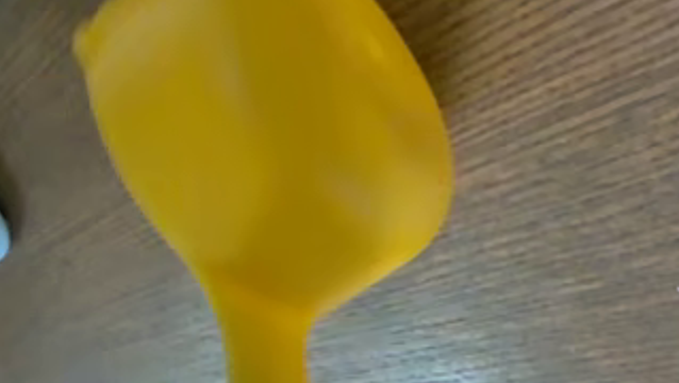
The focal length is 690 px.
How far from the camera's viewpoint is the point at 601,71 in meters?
0.122

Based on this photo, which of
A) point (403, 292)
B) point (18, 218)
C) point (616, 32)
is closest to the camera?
point (616, 32)

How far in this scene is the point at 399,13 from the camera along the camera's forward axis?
13.5 centimetres

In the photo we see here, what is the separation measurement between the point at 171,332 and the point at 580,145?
140 millimetres

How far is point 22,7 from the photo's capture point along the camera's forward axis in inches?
7.37

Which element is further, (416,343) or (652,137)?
(416,343)

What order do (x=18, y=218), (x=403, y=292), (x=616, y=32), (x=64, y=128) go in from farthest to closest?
(x=18, y=218)
(x=64, y=128)
(x=403, y=292)
(x=616, y=32)

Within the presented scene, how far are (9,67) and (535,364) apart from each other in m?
0.167

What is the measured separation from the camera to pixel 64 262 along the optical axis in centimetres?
22.9

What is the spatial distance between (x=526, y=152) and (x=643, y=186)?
0.83 inches

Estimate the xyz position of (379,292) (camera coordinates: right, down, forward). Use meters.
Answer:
(0.009, 0.024, 0.168)

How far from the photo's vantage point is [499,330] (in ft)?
0.506

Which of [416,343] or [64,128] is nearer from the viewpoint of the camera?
[416,343]

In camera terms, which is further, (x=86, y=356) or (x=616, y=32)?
(x=86, y=356)

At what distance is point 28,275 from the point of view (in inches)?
9.60

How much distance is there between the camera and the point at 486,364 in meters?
0.160

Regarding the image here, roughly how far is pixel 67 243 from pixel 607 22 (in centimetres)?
17.7

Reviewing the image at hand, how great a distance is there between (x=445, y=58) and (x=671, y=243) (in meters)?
0.053

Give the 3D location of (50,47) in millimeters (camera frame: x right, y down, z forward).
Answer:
(-81, -40, 188)

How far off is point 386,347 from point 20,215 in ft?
0.450

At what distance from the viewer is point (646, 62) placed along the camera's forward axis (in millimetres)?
118

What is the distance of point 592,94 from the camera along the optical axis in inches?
4.89

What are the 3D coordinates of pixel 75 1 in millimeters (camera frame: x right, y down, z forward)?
(-69, -50, 176)
